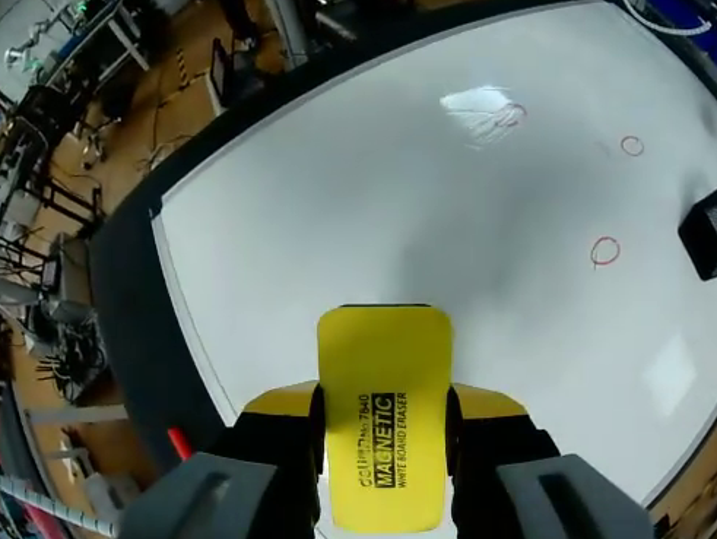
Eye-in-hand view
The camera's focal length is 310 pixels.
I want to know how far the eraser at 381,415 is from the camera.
98 millimetres

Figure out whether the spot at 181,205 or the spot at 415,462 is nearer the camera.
the spot at 415,462

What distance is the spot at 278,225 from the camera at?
266 millimetres

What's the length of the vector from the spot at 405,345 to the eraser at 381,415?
26 millimetres

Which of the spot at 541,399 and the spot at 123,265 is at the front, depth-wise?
the spot at 541,399

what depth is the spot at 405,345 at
102 millimetres

